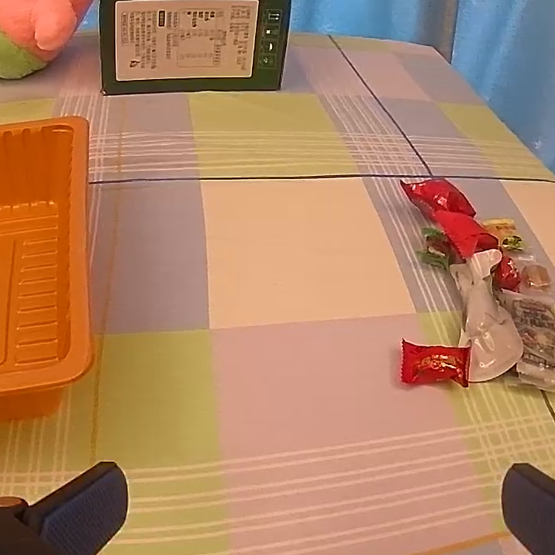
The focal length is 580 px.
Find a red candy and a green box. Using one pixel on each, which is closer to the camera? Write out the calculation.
Red candy: pixel (436, 365), depth ≈ 36.1 cm
Green box: pixel (196, 35), depth ≈ 55.0 cm
Comparison: 36.1 < 55.0
Closer: red candy
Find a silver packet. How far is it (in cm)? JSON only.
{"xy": [539, 337], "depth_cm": 38.2}
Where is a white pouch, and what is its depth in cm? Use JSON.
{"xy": [486, 318], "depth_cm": 38.6}
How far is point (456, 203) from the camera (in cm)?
48.8
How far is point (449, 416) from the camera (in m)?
0.353
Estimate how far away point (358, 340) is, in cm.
38.6
